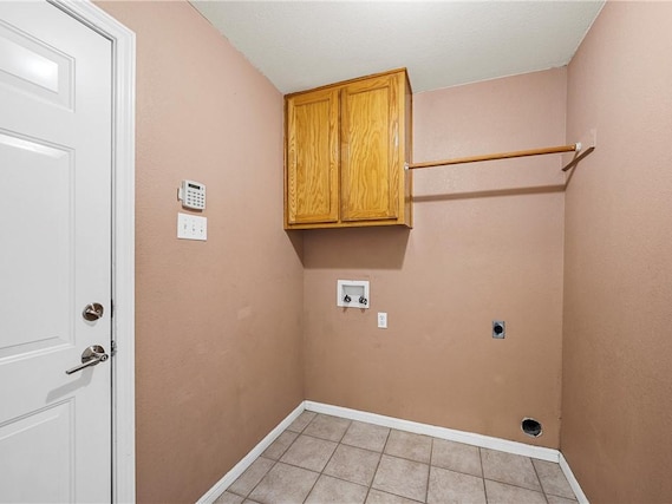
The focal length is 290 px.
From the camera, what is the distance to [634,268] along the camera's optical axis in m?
1.10

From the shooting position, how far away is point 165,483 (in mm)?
1298

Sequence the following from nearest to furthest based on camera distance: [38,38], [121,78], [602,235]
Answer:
1. [38,38]
2. [121,78]
3. [602,235]

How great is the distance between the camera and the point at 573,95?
1.70m

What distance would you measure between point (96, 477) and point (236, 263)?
1041mm

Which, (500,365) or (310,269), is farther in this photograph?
(310,269)

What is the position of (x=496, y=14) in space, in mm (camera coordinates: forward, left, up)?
(1431, -800, 1179)

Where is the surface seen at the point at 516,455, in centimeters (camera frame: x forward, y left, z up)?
(187, -118, -132)

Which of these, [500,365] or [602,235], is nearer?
[602,235]

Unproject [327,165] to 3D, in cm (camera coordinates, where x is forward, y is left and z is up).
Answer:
(205, 5, 61)

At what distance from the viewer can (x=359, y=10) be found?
1430mm

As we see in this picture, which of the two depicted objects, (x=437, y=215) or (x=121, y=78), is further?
(x=437, y=215)

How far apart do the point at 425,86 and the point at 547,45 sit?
2.33ft

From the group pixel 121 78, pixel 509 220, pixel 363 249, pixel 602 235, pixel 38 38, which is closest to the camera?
pixel 38 38

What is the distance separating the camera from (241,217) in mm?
1767

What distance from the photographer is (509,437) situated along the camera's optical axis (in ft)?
6.26

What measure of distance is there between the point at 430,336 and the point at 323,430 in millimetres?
1052

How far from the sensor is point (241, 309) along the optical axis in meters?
1.77

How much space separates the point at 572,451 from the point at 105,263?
8.28ft

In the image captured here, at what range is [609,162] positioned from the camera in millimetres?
1290

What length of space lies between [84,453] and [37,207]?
87cm

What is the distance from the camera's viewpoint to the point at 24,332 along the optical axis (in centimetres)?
91

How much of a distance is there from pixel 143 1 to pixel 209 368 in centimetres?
168
